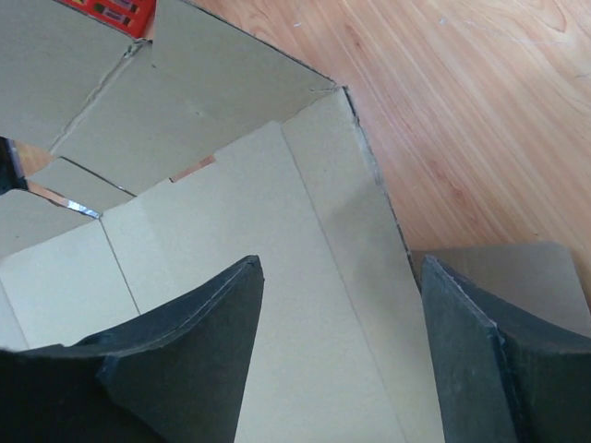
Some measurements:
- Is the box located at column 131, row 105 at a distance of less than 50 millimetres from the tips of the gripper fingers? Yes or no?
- no
